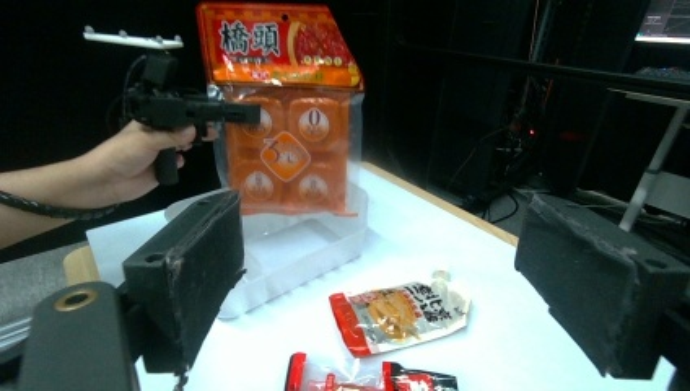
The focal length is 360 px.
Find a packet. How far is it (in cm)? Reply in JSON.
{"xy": [399, 316], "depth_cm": 38.6}
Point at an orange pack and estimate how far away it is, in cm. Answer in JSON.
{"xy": [280, 65], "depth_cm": 40.2}
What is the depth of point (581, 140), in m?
1.532
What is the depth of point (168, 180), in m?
0.425
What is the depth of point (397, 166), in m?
1.821
